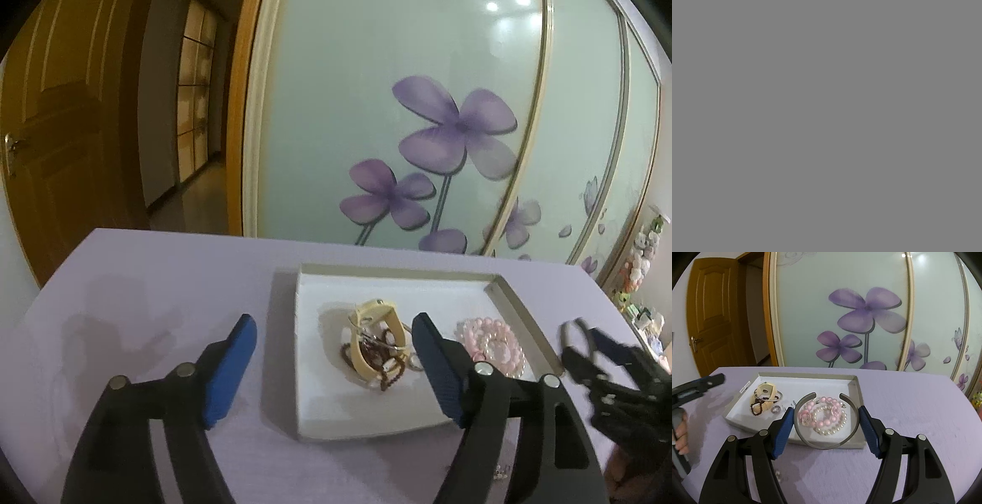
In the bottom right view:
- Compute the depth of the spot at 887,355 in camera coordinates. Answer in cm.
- 68.5 centimeters
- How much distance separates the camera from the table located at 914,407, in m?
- 0.232 meters
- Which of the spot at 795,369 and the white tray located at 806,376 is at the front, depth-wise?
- the white tray located at 806,376
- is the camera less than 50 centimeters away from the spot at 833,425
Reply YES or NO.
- YES
